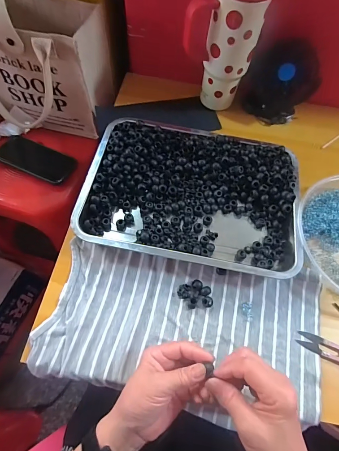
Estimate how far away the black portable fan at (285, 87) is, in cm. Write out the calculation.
Edges: (281, 40), (281, 124)
Real size ≈ 16.0 cm
Size in pixels = 124 - 40 = 84 px
Focal length ≈ 280 px
Distance = focal length · real size / size in pixels = 280 · 16.0 / 84 = 53.3 cm
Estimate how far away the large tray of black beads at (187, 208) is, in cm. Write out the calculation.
Edges: (73, 207), (303, 251)
Real size ≈ 38.3 cm
Size in pixels = √((303 - 73)² + (251 - 207)²) = 234 px
Distance = focal length · real size / size in pixels = 280 · 38.3 / 234 = 45.8 cm
